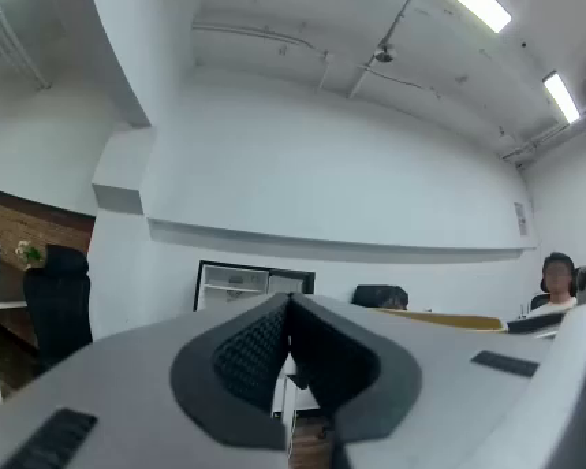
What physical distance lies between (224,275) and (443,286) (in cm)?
211.1

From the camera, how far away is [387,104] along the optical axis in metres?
1.92

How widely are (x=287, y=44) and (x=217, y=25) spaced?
2.101ft

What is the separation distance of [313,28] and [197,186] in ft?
5.51

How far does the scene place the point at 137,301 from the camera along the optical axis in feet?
4.05

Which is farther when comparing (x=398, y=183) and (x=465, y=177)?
(x=465, y=177)

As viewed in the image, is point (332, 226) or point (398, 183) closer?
point (332, 226)

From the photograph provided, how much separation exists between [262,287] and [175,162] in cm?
111.1

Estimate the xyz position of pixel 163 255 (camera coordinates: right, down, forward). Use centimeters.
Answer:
(-94.6, 17.9, 137.7)

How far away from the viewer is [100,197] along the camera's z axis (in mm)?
1089

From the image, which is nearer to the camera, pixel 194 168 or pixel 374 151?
pixel 194 168

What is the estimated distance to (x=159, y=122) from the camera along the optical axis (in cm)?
119.6

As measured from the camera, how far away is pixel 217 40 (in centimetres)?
124.4

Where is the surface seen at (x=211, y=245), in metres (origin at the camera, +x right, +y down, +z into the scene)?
(-0.604, 0.093, 1.476)

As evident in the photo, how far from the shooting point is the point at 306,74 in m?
1.62

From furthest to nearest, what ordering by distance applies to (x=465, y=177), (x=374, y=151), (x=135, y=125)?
(x=465, y=177) → (x=374, y=151) → (x=135, y=125)

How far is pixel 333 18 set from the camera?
1128 millimetres

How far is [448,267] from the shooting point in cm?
197.8

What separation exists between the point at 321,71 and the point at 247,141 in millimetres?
1033

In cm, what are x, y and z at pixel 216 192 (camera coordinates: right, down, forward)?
(-54.9, -29.4, 139.4)

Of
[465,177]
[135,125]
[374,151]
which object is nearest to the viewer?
[135,125]

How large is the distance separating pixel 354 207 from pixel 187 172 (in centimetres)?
132.8

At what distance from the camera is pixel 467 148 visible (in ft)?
7.37
